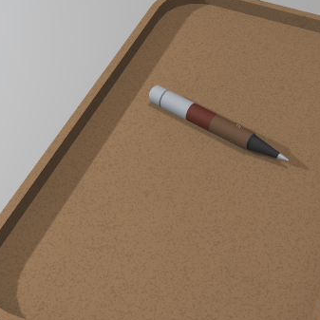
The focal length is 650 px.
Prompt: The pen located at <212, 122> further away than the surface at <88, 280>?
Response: yes

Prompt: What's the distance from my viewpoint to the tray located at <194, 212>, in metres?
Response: 0.324

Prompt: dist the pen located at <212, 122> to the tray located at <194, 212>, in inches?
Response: 2.2

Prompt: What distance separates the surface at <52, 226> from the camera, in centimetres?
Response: 32.3

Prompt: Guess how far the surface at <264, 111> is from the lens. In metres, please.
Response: 0.367

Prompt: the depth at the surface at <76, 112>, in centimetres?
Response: 35.9

